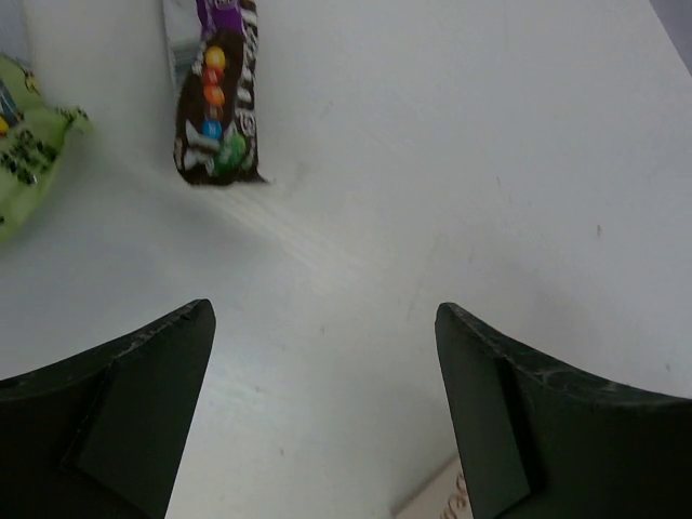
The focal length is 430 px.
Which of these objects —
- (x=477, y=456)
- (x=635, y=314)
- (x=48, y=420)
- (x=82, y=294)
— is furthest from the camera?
(x=635, y=314)

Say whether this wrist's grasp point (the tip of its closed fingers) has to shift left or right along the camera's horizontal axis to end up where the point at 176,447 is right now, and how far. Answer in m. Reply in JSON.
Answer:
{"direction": "left", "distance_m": 0.040}

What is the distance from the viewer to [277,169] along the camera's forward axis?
9.35 inches

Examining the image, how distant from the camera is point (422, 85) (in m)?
0.269

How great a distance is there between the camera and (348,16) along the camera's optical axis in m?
0.241

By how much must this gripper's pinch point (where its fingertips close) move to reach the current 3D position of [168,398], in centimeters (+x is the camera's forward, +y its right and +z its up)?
(-3.8, -4.0, -1.9)

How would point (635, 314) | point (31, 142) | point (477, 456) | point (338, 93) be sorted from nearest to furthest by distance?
1. point (477, 456)
2. point (31, 142)
3. point (338, 93)
4. point (635, 314)

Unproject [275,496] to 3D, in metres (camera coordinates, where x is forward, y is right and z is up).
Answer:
(0.270, -0.040, -0.149)

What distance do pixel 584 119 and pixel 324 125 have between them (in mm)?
229

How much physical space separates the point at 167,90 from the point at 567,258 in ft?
1.063

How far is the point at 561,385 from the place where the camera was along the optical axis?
7.4 centimetres

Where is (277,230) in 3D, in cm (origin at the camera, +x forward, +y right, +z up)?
(24.3, -3.5, 1.9)

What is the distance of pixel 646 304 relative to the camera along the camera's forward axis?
0.416 m

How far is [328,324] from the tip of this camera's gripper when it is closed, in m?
0.119

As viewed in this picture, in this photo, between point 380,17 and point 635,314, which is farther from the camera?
point 635,314

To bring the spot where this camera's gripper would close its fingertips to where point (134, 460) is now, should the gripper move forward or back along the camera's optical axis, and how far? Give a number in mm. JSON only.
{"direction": "back", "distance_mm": 55}

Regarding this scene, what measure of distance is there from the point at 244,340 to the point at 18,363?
0.355 feet

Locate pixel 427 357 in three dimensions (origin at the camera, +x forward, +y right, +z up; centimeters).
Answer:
(30.6, 6.5, -6.7)

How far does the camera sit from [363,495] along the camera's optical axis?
11.83 inches

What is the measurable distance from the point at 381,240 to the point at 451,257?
60 millimetres

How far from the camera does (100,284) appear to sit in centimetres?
20.8

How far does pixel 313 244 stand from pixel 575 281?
248 mm

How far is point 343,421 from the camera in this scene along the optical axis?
283 millimetres

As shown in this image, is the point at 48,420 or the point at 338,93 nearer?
the point at 48,420

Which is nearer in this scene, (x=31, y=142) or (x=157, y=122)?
(x=31, y=142)

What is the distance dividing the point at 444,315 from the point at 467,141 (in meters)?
0.192

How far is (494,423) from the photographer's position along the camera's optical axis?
0.301 ft
